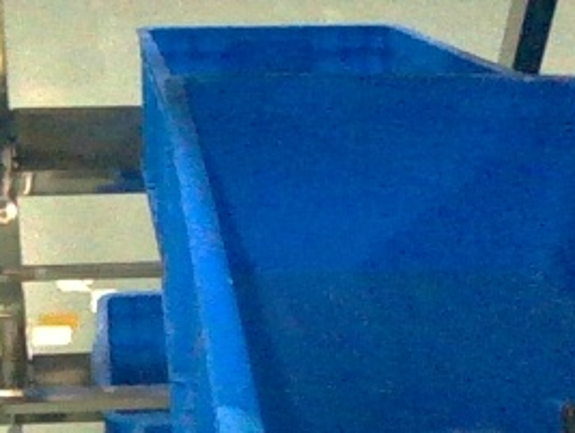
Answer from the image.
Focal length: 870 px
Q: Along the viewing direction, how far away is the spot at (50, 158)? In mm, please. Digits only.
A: 1053
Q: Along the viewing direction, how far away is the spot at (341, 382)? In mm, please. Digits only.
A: 585
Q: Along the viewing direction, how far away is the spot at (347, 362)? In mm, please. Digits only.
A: 603
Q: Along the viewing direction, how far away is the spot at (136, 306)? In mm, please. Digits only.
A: 1190
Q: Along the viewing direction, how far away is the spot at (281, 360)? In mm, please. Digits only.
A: 598
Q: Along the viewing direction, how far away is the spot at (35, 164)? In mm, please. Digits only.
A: 1051
